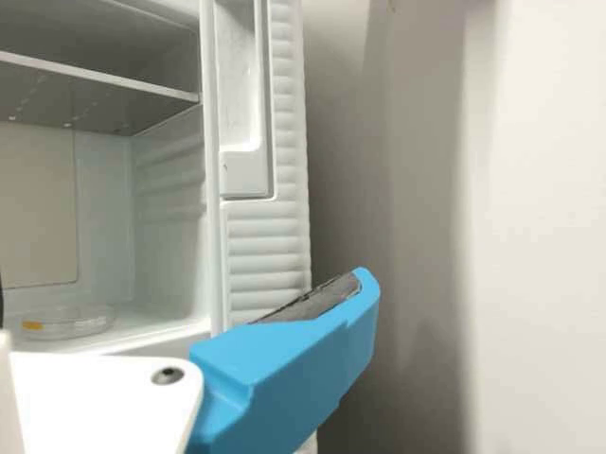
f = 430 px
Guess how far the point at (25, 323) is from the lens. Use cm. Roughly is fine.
49 centimetres.
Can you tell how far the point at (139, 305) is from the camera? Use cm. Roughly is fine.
67 centimetres.
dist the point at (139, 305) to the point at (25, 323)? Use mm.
191 millimetres.
